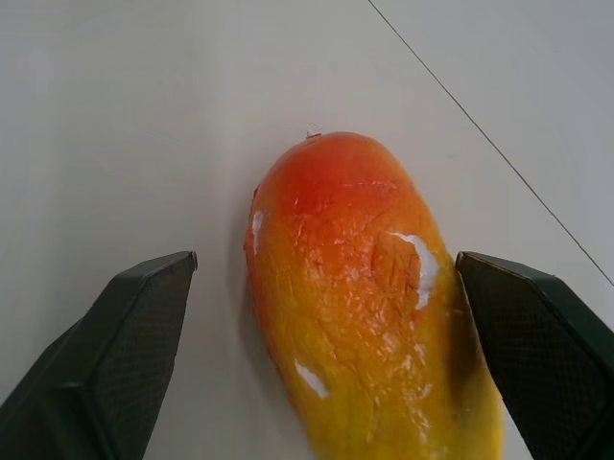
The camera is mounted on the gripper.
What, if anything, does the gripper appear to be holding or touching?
The gripper does not clearly hold anything, although its right finger appears close to or against the red and yellow object between its jaws.
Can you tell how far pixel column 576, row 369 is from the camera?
about 6.0 centimeters
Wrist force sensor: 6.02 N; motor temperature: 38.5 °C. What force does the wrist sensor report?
The wrist sensor reports a force of 6.02 N.
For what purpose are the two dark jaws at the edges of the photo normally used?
They are normally used for grasping and holding objects.
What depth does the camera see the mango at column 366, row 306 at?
about 7.6 centimeters
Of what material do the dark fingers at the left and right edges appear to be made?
Black plastic or rubber
